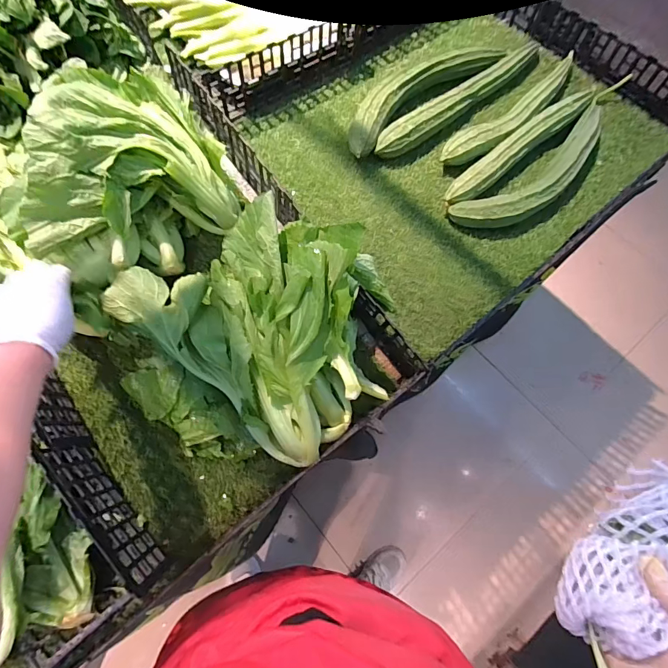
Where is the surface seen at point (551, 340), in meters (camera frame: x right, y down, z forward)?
(0.759, 0.024, 1.422)

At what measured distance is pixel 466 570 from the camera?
118.0cm

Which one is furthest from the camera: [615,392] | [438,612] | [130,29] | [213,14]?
[615,392]

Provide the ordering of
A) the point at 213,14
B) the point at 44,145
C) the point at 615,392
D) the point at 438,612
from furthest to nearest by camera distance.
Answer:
the point at 615,392 → the point at 438,612 → the point at 213,14 → the point at 44,145

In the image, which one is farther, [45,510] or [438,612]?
[438,612]

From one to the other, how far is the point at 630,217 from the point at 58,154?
1.714 metres

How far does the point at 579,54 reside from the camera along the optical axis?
0.776 meters

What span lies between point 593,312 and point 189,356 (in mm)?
1622

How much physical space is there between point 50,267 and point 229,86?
1.498 ft

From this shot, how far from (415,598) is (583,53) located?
4.444ft

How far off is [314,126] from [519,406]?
42.83 inches

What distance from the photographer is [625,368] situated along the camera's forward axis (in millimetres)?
1297

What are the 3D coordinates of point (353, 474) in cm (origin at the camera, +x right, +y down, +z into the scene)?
(5.9, 43.5, 125.8)

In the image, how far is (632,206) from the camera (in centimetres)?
145.5

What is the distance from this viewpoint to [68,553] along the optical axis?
50.3 cm

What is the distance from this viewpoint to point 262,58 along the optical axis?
2.325ft

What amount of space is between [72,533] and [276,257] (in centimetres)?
43.1

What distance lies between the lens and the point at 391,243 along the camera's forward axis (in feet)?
2.275

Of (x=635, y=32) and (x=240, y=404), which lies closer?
(x=240, y=404)

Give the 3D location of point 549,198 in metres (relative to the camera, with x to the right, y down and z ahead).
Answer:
(0.353, -0.223, 0.668)

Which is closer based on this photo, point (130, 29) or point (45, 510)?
point (45, 510)

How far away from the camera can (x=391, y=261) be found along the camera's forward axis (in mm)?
680

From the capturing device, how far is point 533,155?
0.721 metres
